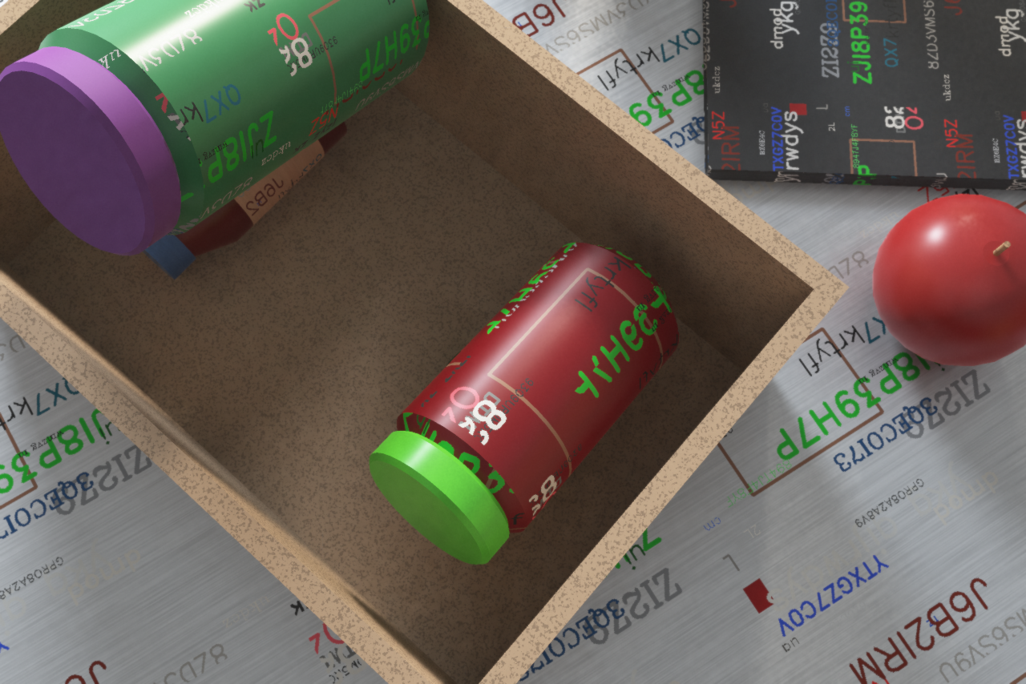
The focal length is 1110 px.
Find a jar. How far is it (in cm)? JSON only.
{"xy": [526, 400], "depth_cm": 39.2}
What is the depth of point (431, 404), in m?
0.39
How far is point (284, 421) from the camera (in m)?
0.49
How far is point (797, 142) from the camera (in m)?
0.52
